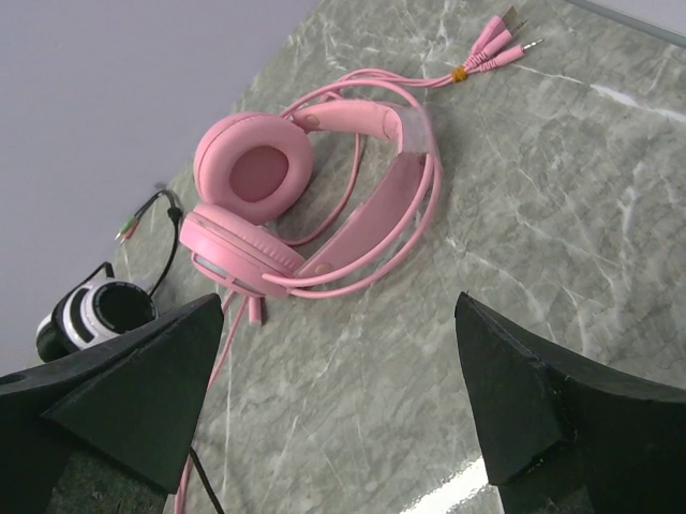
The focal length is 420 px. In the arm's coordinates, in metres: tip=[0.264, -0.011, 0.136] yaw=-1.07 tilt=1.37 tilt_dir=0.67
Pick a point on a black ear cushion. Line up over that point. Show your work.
Black ear cushion: at (50, 343)
Spot straight below the gripper: (490, 363)
Offset right in the image ~ -0.436 m
Offset up in the image ~ 0.053 m
Image right, in the arm's axes = (cos(yaw), sin(yaw)) = (cos(-1.07), sin(-1.07)) = (0.480, -0.877)
Image up, in the arm's axes = (-sin(yaw), cos(yaw)) = (0.877, 0.480)
Move = offset right * image right + offset up * image up = -0.436 * (0.480, -0.877) + 0.053 * (0.877, 0.480) = (-0.163, 0.408) m
Target = tip + move = (0.264, -0.011) + (-0.163, 0.408) = (0.101, 0.397) m
Length of the move = sqrt((-0.163)**2 + 0.408**2) = 0.439 m
Lined up already (within 0.02 m)? 0.439 >= 0.02, so no
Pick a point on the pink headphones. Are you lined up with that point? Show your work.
Pink headphones: at (253, 157)
Spot straight below the gripper: (490, 363)
Offset right in the image ~ -0.158 m
Offset up in the image ~ 0.181 m
Image right, in the arm's axes = (cos(yaw), sin(yaw)) = (cos(-1.07), sin(-1.07)) = (0.480, -0.877)
Image up, in the arm's axes = (-sin(yaw), cos(yaw)) = (0.877, 0.480)
Move = offset right * image right + offset up * image up = -0.158 * (0.480, -0.877) + 0.181 * (0.877, 0.480) = (0.083, 0.225) m
Target = tip + move = (0.264, -0.011) + (0.083, 0.225) = (0.347, 0.214) m
Length of the move = sqrt(0.083**2 + 0.225**2) = 0.240 m
Lined up (within 0.02 m)? 0.240 >= 0.02, so no
